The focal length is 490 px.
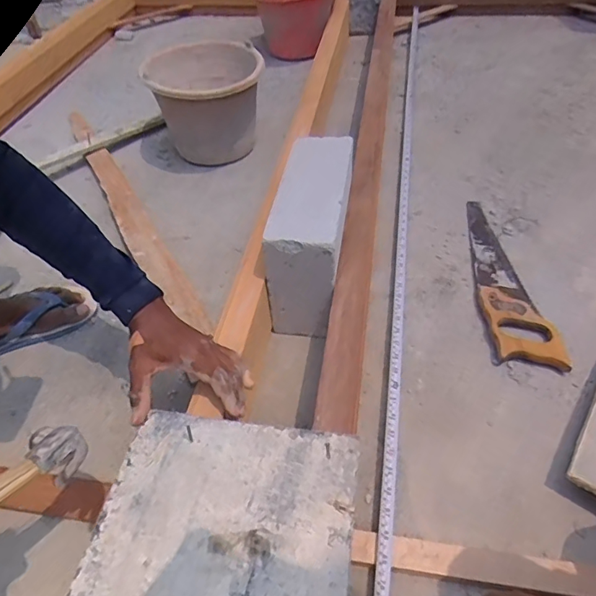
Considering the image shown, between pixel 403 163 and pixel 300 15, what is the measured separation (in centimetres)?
70.7

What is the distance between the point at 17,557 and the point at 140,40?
179.6 centimetres

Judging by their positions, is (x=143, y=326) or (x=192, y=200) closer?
(x=143, y=326)

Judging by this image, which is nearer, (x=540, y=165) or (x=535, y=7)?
(x=540, y=165)

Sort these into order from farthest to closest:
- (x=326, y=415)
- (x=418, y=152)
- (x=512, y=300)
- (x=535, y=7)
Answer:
1. (x=535, y=7)
2. (x=418, y=152)
3. (x=512, y=300)
4. (x=326, y=415)

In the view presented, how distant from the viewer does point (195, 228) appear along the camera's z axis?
3.339 feet

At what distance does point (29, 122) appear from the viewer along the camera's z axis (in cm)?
139.9

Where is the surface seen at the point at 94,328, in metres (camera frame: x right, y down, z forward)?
(-0.348, 0.052, 0.840)

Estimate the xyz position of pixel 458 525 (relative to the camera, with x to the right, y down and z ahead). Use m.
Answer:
(0.189, 0.269, 0.580)

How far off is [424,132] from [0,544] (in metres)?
1.172

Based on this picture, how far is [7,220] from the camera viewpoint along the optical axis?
0.586 meters

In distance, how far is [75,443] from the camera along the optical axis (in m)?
0.448

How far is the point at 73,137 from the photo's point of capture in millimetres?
1302

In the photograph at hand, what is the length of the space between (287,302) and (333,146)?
0.889ft

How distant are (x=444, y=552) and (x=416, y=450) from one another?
130 mm

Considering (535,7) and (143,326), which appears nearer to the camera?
(143,326)

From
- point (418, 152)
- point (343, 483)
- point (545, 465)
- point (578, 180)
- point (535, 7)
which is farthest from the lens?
point (535, 7)

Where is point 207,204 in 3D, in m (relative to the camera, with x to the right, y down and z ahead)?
(-0.196, -0.203, 1.062)

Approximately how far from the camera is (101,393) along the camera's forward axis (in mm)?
740

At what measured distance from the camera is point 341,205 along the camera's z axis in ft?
2.315

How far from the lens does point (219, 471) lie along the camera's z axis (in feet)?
1.640

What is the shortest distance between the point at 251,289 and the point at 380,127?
1.799 feet

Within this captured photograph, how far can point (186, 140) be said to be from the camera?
114.1 cm
